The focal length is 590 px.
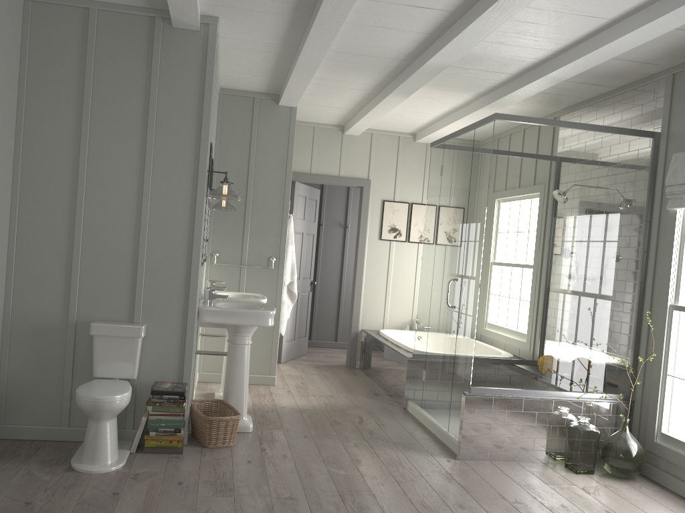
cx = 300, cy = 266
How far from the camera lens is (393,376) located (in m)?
5.57

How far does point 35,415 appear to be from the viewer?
374cm

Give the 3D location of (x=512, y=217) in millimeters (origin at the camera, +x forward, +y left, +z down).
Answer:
(4024, -1436, -329)

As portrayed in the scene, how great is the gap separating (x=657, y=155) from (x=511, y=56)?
1.24 m

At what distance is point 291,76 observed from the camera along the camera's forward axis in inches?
182

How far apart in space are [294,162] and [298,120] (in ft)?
1.55

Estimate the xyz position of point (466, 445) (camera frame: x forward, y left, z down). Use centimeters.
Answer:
(400, -112, 122)

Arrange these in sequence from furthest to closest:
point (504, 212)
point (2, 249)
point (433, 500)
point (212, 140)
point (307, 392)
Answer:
1. point (307, 392)
2. point (212, 140)
3. point (504, 212)
4. point (2, 249)
5. point (433, 500)

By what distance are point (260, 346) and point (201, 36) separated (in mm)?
2961

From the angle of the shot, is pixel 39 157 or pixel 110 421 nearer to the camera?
pixel 110 421

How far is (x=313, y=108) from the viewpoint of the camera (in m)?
6.05

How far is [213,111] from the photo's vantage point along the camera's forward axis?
4.24m

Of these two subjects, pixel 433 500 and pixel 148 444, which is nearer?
pixel 433 500

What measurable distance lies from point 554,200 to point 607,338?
1.05 m

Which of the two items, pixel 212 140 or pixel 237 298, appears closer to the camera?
pixel 212 140

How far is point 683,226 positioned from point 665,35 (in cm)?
122

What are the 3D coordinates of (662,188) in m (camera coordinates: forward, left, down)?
(4.04, -2.47, -0.53)

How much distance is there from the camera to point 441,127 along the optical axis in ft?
19.9

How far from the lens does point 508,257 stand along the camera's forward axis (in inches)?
159

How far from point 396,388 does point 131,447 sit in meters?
2.62

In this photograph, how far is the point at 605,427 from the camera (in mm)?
4137

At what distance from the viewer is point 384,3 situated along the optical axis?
338 cm

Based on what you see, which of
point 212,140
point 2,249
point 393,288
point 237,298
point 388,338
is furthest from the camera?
point 393,288
